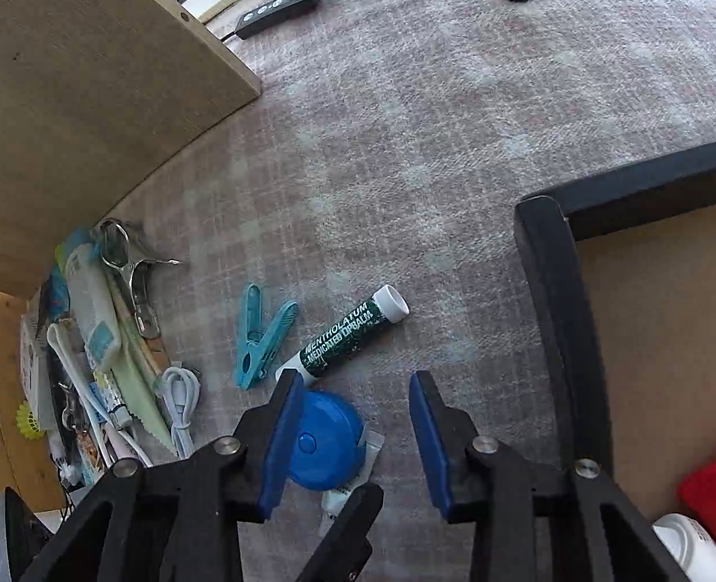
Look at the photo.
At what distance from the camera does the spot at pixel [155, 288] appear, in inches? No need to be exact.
It's 9 inches away.
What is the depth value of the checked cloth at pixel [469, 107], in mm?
Maybe 145 millimeters.
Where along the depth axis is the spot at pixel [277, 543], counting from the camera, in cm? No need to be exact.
Estimated at 18 centimeters.
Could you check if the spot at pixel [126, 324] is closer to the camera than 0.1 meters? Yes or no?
no
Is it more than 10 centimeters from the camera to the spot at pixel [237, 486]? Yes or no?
no
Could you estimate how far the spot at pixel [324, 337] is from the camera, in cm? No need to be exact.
Approximately 16 centimeters.
